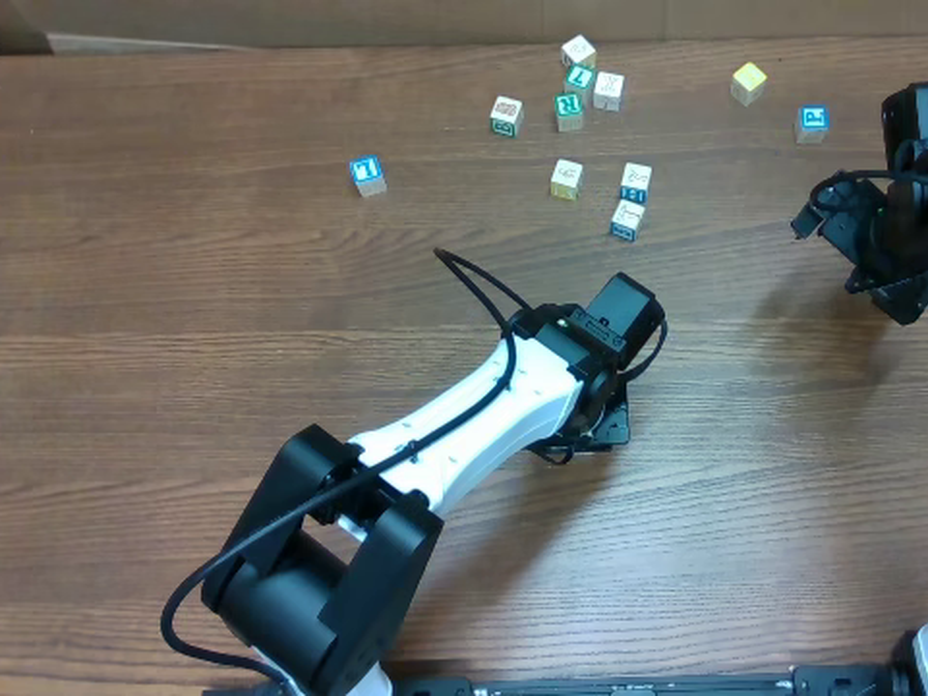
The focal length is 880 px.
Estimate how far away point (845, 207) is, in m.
0.78
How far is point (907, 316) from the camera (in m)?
0.80
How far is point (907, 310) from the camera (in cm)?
79.6
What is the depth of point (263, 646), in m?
0.46
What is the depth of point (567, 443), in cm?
78.8
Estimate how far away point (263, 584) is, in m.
0.46
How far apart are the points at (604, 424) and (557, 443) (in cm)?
4.5
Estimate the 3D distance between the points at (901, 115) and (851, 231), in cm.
11.8
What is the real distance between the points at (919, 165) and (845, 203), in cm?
14.8
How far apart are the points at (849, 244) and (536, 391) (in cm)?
35.5
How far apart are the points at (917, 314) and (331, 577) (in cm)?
56.3
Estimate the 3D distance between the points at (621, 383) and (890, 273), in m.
0.26
